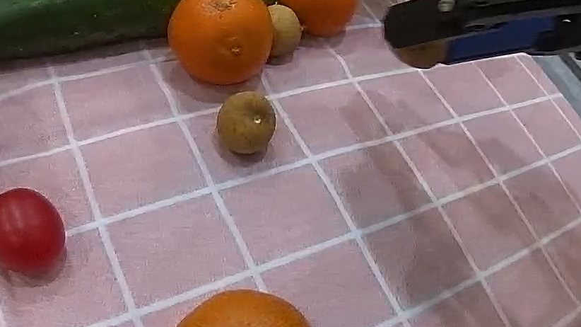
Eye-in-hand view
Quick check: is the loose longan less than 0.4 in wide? no
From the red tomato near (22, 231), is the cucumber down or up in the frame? up
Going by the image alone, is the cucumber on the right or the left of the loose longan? left
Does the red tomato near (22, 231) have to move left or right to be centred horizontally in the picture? right
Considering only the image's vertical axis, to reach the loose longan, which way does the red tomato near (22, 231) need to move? up
